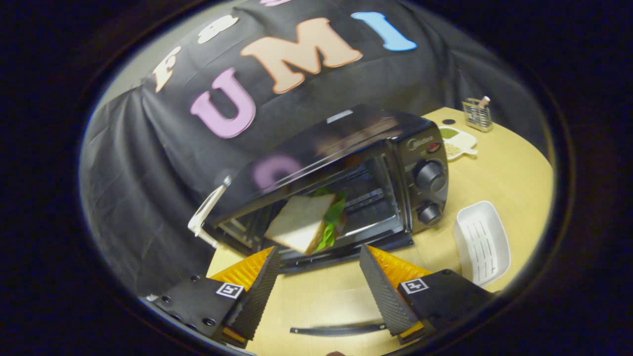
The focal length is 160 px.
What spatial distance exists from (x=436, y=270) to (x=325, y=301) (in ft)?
0.60

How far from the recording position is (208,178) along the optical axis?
723 mm

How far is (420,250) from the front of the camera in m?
0.20

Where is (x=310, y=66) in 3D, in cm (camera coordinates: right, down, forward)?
(-3.5, -47.0, 41.3)

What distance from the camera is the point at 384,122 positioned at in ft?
0.51

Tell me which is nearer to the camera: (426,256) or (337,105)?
(426,256)

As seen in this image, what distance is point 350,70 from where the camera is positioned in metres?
0.42

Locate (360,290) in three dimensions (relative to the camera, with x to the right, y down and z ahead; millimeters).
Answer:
(62, 188, 193)

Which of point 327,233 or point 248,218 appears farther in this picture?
point 248,218

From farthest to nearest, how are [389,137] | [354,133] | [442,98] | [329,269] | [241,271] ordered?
[442,98] > [329,269] > [354,133] > [389,137] > [241,271]

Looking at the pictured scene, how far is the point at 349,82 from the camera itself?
0.46 meters

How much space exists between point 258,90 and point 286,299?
0.71m

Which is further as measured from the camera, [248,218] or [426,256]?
[248,218]

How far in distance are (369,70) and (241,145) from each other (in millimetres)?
620

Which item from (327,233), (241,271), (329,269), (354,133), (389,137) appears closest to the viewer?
(241,271)

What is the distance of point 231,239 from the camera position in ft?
0.70

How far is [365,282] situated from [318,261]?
9.1 centimetres

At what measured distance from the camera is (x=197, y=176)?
2.307 ft

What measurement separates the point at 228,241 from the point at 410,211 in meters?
0.26

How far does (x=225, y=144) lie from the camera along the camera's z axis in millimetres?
619

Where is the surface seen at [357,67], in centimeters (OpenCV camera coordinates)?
(13.0, -47.1, 41.5)

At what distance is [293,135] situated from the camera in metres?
0.61
